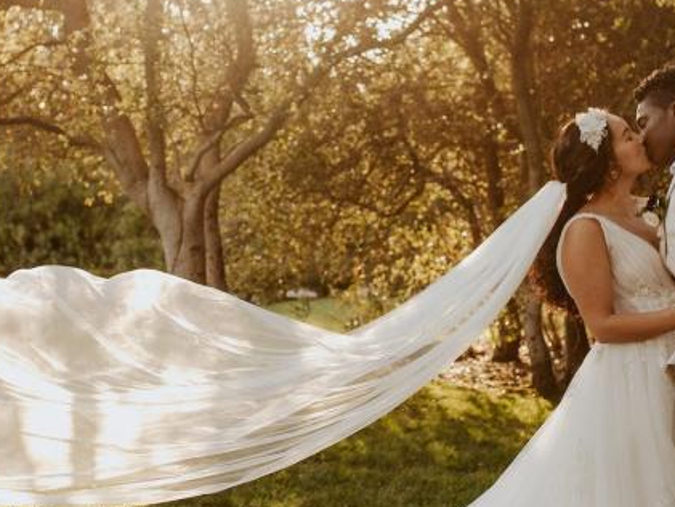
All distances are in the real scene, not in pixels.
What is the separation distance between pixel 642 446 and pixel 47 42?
26.6 feet

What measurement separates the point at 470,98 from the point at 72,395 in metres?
7.61

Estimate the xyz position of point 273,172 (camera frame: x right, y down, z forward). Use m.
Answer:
(-0.64, -0.80, 12.37)

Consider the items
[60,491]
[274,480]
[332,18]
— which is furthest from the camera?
[332,18]

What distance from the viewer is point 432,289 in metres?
5.67

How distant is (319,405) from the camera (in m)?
5.31

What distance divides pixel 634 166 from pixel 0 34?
859 centimetres

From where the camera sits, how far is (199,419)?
5230 millimetres

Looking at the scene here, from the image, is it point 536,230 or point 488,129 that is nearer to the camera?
point 536,230

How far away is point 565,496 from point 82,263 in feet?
55.2

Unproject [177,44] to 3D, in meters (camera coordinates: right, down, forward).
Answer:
(-1.40, -1.82, 10.81)

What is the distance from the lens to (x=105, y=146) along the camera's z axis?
39.9ft

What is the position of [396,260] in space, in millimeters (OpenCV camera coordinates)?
(607, 78, 13011)

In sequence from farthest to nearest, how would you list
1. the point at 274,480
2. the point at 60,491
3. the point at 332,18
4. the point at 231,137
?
the point at 231,137, the point at 332,18, the point at 274,480, the point at 60,491

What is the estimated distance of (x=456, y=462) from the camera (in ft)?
30.7

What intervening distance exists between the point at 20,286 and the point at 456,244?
817 centimetres

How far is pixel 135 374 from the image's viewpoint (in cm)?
531

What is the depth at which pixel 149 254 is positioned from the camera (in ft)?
65.8

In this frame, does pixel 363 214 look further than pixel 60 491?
Yes

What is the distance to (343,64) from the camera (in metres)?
11.2

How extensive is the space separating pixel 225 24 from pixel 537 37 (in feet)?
9.13

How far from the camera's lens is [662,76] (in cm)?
520
